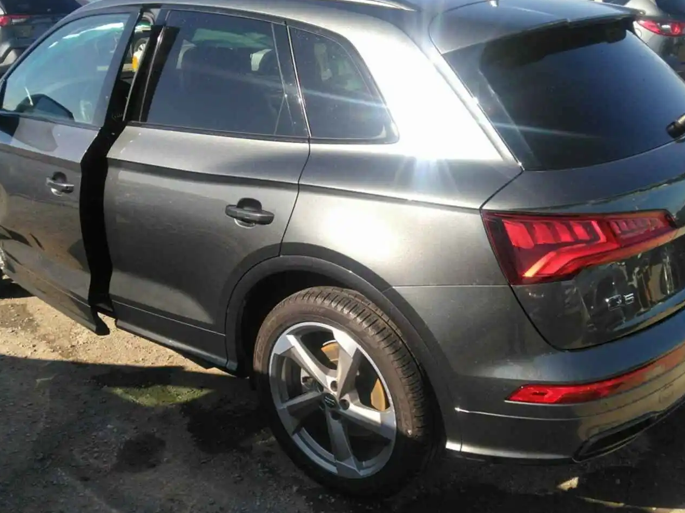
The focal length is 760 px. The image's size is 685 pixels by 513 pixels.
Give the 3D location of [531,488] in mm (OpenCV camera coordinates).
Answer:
(732, 904, 2938)

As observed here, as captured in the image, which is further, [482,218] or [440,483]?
[440,483]

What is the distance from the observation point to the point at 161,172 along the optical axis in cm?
306

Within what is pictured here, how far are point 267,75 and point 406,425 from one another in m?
1.40

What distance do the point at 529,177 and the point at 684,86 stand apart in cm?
123

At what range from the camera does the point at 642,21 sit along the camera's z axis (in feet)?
32.4

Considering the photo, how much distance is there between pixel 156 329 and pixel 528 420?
1.73 m

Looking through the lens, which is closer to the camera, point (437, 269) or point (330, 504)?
point (437, 269)

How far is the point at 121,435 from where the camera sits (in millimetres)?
3315

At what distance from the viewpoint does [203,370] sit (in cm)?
388

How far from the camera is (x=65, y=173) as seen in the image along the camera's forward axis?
338cm

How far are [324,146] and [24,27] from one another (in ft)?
34.3

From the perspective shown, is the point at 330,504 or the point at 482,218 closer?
the point at 482,218

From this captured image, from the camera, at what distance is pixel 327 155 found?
261cm

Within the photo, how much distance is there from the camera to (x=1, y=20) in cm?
1129

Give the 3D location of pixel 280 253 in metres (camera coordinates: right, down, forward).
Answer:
(-0.22, -0.01, 2.68)

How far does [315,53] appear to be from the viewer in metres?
2.75

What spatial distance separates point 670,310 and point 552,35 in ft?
3.35

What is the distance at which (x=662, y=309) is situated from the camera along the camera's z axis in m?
2.43

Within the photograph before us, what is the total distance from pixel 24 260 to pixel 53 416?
3.05 feet

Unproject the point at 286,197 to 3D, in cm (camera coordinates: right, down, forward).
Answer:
(-20, -21, 266)
